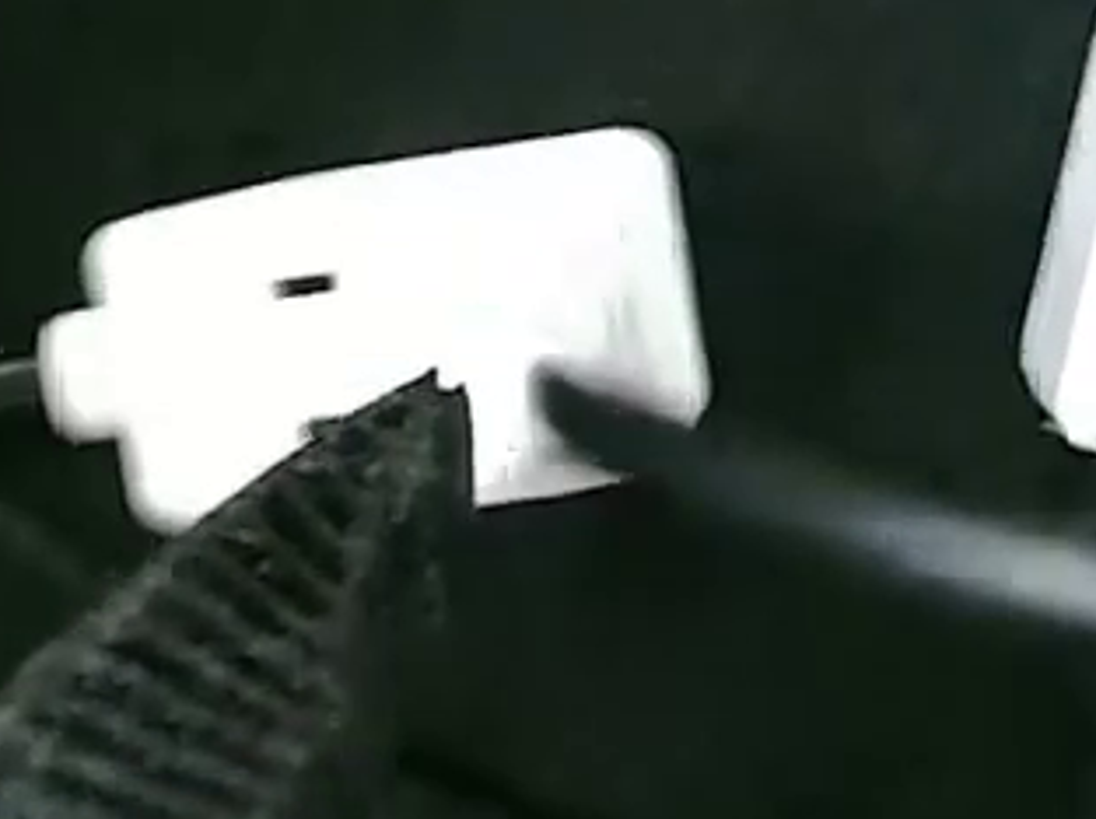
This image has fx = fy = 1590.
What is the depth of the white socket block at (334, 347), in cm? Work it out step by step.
Actual size ≈ 5.8 cm
Edges: (43, 389), (694, 296)
Size in pixels = √((694 - 43)² + (389 - 296)²) = 658 px
Distance = focal length · actual size / size in pixels = 1590 · 5.8 / 658 = 14.0 cm
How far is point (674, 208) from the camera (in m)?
0.136
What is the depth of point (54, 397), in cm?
14.0
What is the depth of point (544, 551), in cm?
14.9
